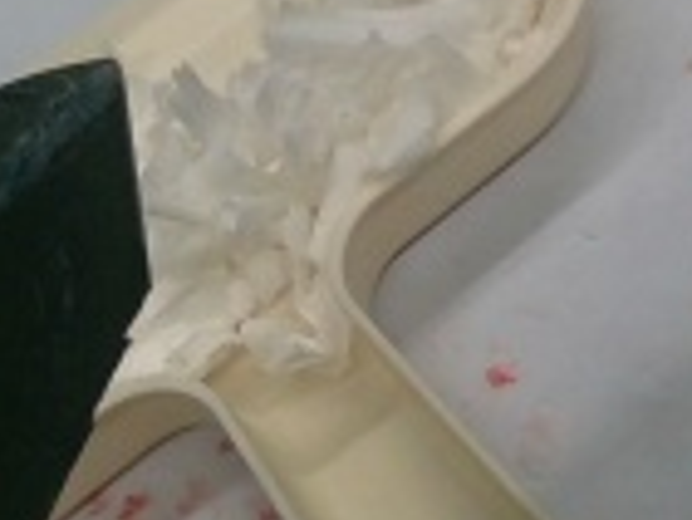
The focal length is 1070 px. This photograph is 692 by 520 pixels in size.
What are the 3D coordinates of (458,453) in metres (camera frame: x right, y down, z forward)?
(0.017, 0.029, 0.160)

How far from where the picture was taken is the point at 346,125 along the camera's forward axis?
169 millimetres

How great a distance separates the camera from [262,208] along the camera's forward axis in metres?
0.171

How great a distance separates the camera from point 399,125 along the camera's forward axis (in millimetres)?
163

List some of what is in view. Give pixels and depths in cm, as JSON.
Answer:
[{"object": "dustpan", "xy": [409, 130], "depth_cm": 16.2}]

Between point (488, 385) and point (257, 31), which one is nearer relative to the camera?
point (488, 385)

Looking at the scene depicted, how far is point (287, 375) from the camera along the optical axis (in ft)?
0.581

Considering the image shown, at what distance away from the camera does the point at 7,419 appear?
8.3 cm

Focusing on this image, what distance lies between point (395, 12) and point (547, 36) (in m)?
0.026

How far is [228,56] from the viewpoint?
0.222 m

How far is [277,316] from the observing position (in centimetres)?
17.5

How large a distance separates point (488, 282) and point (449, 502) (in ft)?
0.121

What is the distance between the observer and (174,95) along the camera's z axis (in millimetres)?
174

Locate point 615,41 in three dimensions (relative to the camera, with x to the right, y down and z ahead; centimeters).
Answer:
(5.0, -4.0, 19.0)

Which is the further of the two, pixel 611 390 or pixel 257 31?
pixel 257 31

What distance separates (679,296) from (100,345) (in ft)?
0.310

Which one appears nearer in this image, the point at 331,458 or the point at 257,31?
the point at 331,458

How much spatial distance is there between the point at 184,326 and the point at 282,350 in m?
0.021
